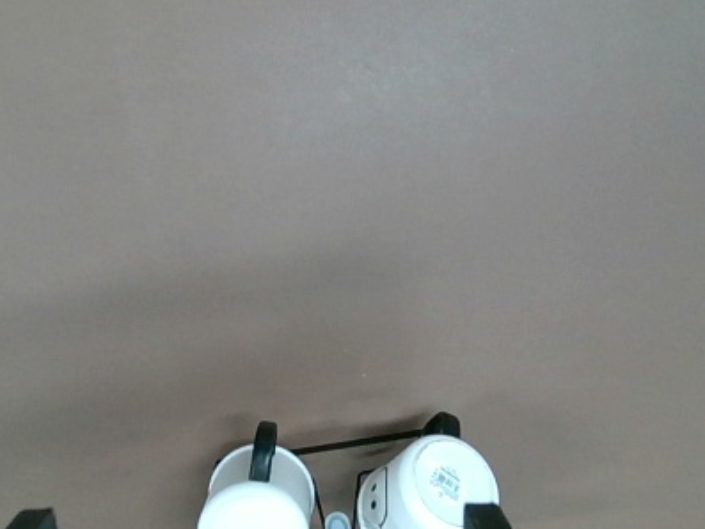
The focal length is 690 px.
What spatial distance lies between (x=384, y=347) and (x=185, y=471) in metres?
0.231

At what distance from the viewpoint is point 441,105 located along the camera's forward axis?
626 mm

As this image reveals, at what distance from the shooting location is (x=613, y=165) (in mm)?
644

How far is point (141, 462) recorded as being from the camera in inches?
26.03

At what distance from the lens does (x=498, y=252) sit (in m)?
0.651

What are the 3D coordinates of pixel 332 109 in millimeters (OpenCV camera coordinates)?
(-18, -140, 620)

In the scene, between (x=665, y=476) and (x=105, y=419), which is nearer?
(x=105, y=419)

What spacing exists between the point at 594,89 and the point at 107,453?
0.572 metres

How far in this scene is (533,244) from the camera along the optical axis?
651mm

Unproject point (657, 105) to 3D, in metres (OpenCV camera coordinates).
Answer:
(0.275, -0.144, 0.638)

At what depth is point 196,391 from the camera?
654 mm

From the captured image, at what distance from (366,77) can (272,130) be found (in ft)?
0.317

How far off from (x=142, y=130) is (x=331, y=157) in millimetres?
172

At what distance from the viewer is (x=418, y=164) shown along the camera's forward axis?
63.3 centimetres

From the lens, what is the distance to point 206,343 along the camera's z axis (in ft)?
2.122

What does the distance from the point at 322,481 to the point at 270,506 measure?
6.45 inches

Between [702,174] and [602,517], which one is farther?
[602,517]

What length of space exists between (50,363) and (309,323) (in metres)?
0.252

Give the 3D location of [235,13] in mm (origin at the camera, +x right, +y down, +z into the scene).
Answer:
(-104, -222, 602)

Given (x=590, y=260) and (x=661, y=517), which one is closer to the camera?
(x=590, y=260)

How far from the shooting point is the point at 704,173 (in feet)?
2.134
